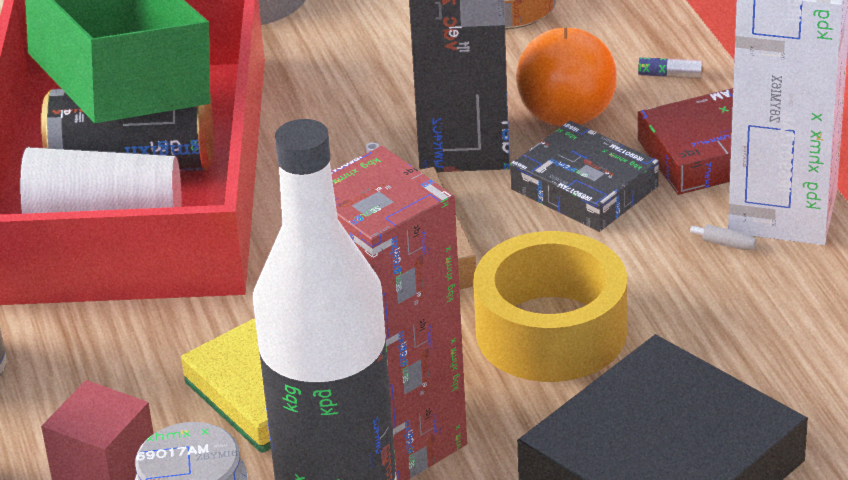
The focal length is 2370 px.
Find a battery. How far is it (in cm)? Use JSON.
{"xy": [670, 67], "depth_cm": 187.2}
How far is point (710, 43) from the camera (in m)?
1.92
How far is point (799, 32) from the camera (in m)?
1.60
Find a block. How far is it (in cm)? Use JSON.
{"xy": [96, 434], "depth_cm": 151.1}
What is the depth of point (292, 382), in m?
1.39
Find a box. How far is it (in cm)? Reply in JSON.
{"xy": [690, 140], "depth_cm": 176.5}
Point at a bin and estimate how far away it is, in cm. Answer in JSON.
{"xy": [122, 60], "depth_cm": 170.7}
